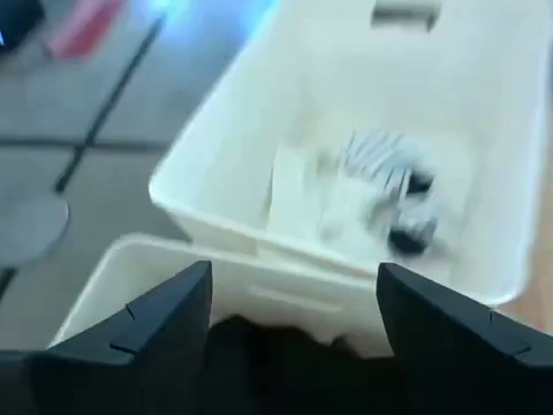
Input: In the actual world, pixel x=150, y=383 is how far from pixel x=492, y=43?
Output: 0.523 metres
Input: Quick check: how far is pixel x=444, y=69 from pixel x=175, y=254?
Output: 0.427 metres
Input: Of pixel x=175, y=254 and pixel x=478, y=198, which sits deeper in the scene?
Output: Pixel x=478, y=198
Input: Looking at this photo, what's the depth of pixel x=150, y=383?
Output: 0.060 metres
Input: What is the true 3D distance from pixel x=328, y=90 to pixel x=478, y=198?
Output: 0.276 metres
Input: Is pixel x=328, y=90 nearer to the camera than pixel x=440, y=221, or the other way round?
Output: Pixel x=440, y=221
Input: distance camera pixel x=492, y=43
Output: 0.446 metres
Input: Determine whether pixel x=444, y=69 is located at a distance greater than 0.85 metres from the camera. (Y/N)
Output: N
